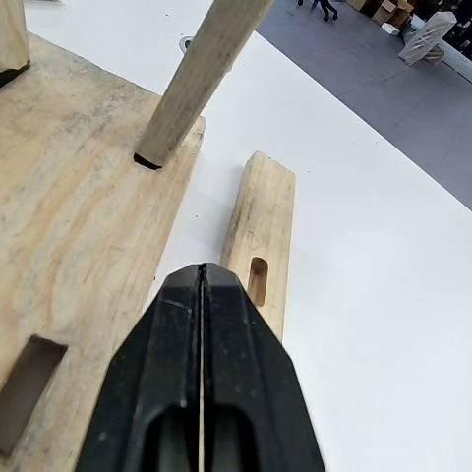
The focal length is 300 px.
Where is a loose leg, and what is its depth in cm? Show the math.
Pixel: (262, 221)
Edge pixels: (225, 241), (289, 247)
Span in the image = √((289 - 225)² + (247 - 241)²) = 64 px
Physical span ≈ 3.8 cm
Depth = focal length · physical span / span in the image = 300 · 3.8 / 64 = 17.8 cm
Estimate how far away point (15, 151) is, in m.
0.14
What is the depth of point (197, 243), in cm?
17.5
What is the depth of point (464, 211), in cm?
34.4
